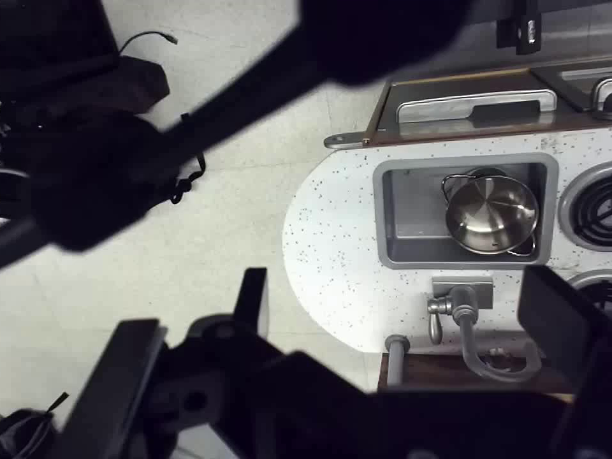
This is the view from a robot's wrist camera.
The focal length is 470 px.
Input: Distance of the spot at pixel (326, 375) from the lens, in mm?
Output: 91 mm or so.
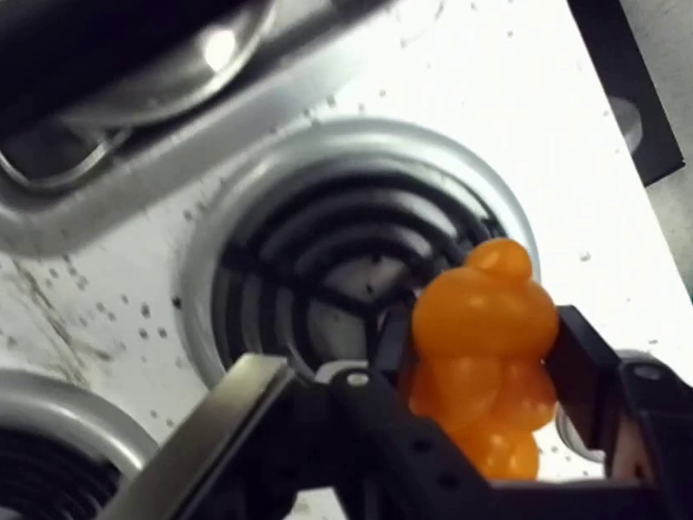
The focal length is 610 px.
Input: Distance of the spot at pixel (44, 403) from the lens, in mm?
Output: 237 mm or so.
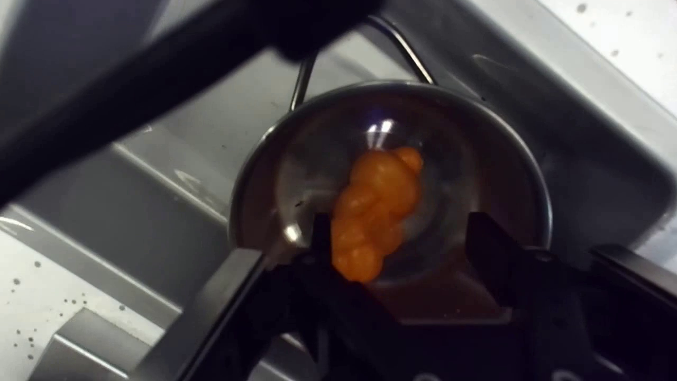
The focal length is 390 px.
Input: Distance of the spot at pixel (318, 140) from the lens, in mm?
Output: 182 mm or so.
